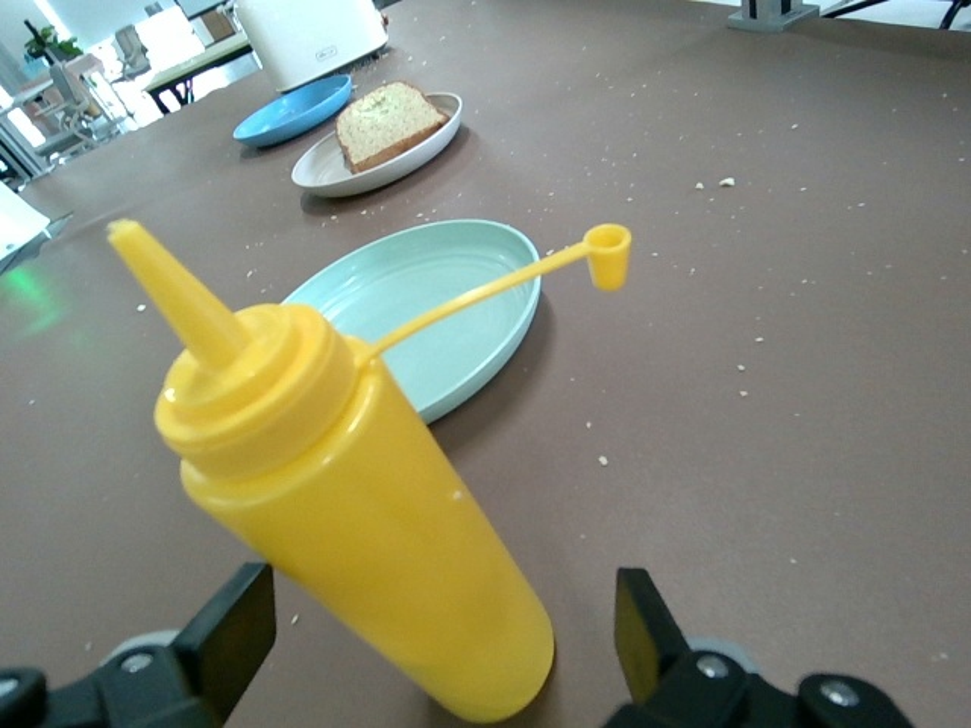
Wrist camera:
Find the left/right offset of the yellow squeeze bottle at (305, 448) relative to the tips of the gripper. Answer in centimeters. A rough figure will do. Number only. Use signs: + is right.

-2

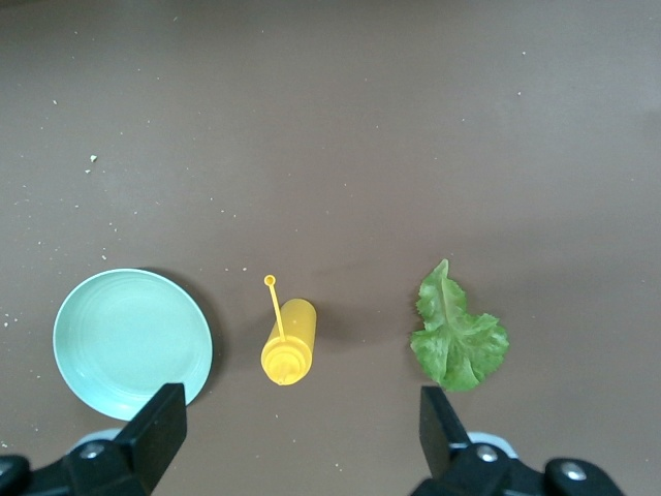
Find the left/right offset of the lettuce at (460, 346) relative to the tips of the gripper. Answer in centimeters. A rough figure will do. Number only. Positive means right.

17

